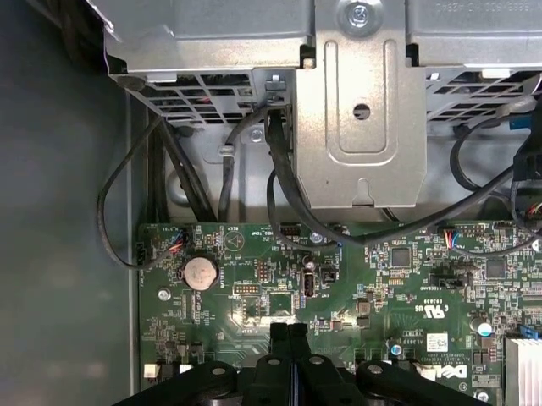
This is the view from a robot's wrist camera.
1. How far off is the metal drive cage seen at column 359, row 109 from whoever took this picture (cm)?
12.5
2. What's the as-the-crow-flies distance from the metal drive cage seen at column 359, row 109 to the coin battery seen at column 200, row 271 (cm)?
13.1
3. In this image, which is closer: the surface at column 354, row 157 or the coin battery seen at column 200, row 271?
surface at column 354, row 157
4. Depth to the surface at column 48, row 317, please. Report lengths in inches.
5.1
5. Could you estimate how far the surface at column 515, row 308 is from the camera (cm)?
20.4
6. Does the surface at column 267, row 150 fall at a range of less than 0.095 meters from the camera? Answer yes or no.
No
